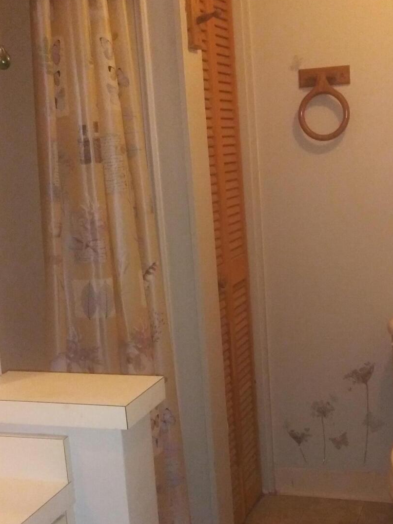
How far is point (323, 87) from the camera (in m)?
2.528
